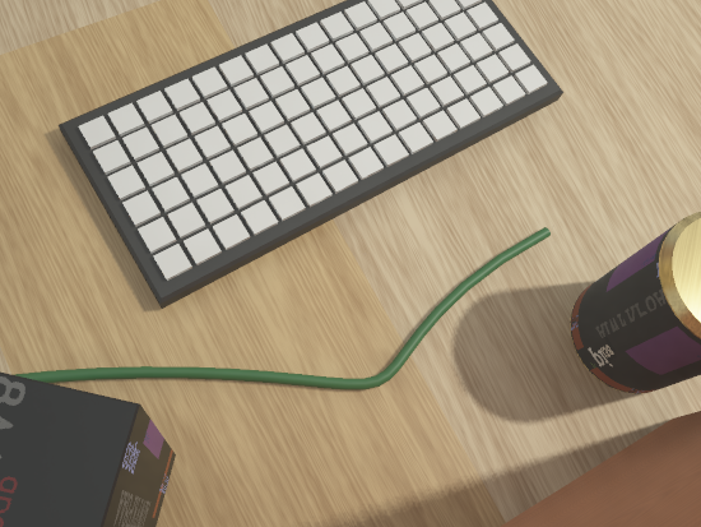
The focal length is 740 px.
the can @ x=664, y=308 observed depth (centimeters): 35.9
more remote of the keyboard @ x=303, y=125 and the spot at pixel x=57, y=371: keyboard @ x=303, y=125
measured distance the can @ x=664, y=308 to the keyboard @ x=303, y=125 (centimeters): 23.3
farther from camera (the spot at pixel x=333, y=174 vs the spot at pixel x=29, y=461): spot at pixel x=333, y=174
dist the spot at pixel x=213, y=273 to the spot at pixel x=333, y=174 (centimeters): 9.6
the spot at pixel x=57, y=371–the spot at pixel x=29, y=461 distance (centimeters): 17.2
estimated depth of the spot at pixel x=131, y=526 (centimeters): 29.6
depth to the spot at pixel x=140, y=166 (centimeters): 43.6
